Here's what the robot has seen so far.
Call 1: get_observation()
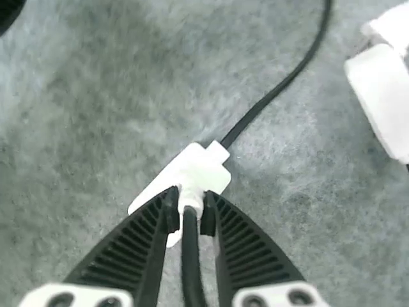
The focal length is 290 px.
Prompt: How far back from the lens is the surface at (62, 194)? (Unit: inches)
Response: 5.9

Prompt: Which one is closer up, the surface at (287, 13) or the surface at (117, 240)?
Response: surface at (117, 240)

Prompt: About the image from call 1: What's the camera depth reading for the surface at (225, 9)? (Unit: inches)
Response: 5.5

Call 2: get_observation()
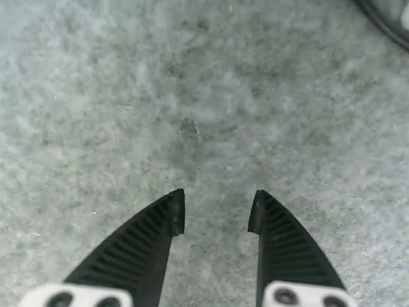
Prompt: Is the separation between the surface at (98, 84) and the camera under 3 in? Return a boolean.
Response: False

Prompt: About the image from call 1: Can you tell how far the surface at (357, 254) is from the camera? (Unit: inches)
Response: 6.1

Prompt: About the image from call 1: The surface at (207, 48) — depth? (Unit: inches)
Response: 5.6

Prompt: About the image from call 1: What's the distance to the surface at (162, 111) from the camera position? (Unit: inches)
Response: 5.7

